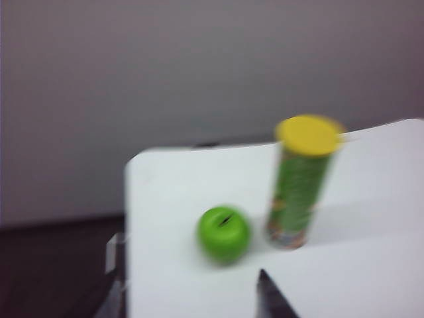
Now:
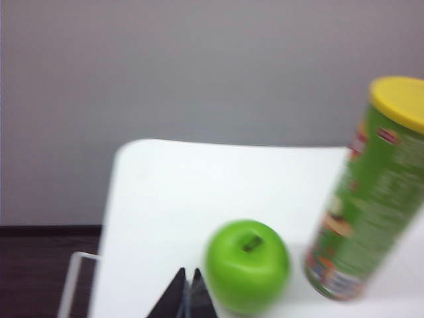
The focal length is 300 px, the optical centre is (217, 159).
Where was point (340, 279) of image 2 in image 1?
[284, 236]
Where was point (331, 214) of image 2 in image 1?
[273, 198]
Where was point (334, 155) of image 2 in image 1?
hidden
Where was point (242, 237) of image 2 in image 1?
[219, 217]
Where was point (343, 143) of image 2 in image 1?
hidden
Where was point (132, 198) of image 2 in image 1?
[142, 195]
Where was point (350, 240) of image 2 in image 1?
[284, 212]
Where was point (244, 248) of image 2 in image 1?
[220, 224]
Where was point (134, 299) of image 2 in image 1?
[154, 262]
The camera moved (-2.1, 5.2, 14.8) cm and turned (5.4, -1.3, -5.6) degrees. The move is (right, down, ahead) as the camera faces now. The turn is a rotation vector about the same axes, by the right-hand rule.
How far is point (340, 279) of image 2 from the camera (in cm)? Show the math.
Same point in image 1: (284, 236)
Lens distortion: small
With the camera's turn undone = (284, 236) rotated by (-5.4, 1.3, 5.6) degrees = (284, 274)
Parallax in x = 284 - 340 = -56 px
Pixels from centre = 284 - 217 = 67 px
Depth = (focal length * move right - pixels from centre * move ahead) / parallax = (300 * (-2.1) - 67 * 14.8) / (-56) = (-630 - 991.6) / (-56) = -1621.6 / (-56) = 29.0 cm
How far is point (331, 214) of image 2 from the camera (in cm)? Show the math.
Same point in image 1: (273, 198)
Lens distortion: small
With the camera's turn undone = (273, 198) rotated by (-5.4, 1.3, 5.6) degrees = (276, 233)
Parallax in x = 276 - 331 = -55 px
Pixels from centre = 276 - 217 = 59 px
Depth = (focal length * move right - pixels from centre * move ahead) / parallax = (300 * (-2.1) - 59 * 14.8) / (-55) = (-630 - 873.2) / (-55) = -1503.2 / (-55) = 27.3 cm
